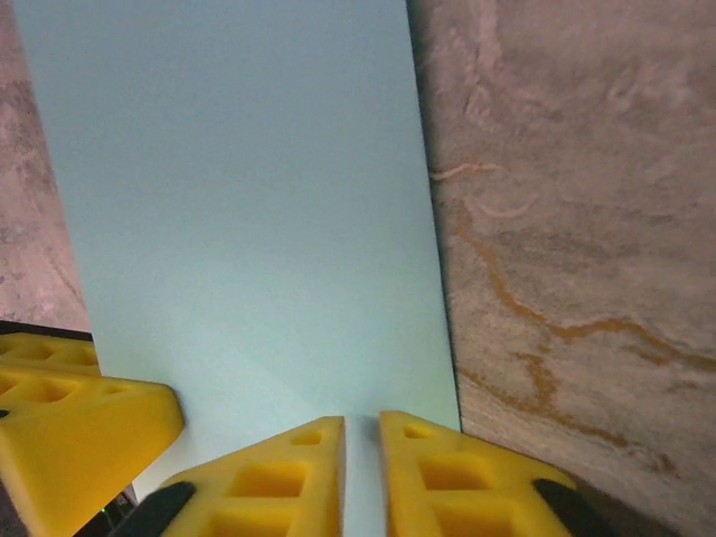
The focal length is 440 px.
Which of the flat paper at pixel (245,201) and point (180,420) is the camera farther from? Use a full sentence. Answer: Between the flat paper at pixel (245,201) and point (180,420), the one lying at greater depth is point (180,420).
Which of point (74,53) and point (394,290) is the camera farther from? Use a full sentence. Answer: Between point (74,53) and point (394,290), the one lying at greater depth is point (74,53).
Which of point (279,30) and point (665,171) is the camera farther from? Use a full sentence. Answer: Between point (279,30) and point (665,171), the one lying at greater depth is point (279,30).
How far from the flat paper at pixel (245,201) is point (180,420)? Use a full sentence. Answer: Between point (180,420) and the flat paper at pixel (245,201), the distance is 68 mm.
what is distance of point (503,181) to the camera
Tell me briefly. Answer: Point (503,181) appears at a camera distance of 60 mm.
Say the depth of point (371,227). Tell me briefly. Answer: Point (371,227) appears at a camera distance of 77 mm.
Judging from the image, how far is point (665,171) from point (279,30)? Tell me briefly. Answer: Point (665,171) and point (279,30) sit about 64 mm from each other.
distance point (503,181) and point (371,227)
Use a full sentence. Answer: The direct distance between point (503,181) and point (371,227) works out to 25 mm.
